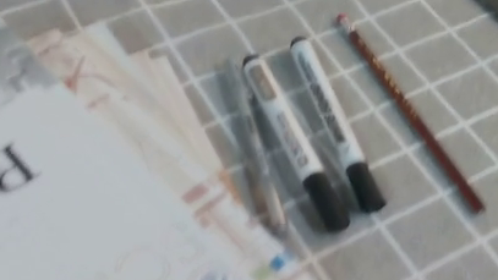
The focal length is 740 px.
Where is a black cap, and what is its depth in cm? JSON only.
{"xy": [371, 201], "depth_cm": 40.2}
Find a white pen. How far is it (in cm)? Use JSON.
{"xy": [297, 151], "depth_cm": 41.5}
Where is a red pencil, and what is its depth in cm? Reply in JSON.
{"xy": [472, 199], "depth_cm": 41.3}
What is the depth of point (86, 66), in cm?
45.2
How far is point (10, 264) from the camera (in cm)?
36.1
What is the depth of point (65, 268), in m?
0.362
